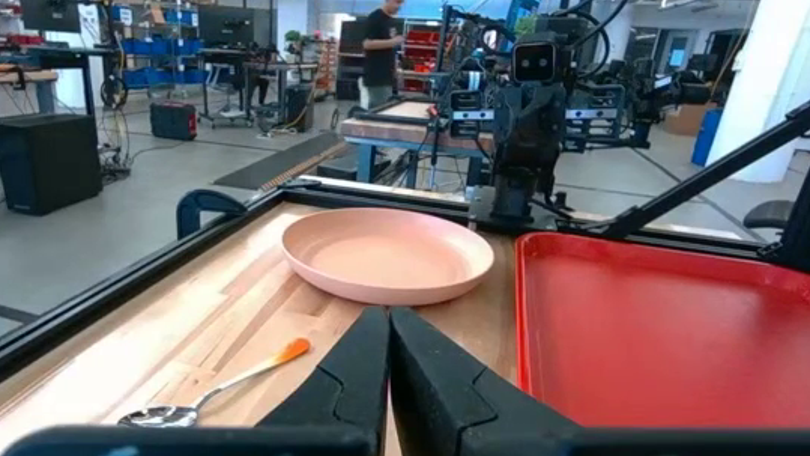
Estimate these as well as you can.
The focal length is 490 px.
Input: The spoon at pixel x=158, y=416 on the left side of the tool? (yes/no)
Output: yes
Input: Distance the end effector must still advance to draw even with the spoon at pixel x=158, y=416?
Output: about 186 mm
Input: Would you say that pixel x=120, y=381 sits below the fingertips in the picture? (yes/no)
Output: yes
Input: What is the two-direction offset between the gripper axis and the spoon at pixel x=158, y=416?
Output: 146 mm to the left, 177 mm down
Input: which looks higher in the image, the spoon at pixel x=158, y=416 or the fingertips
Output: the fingertips
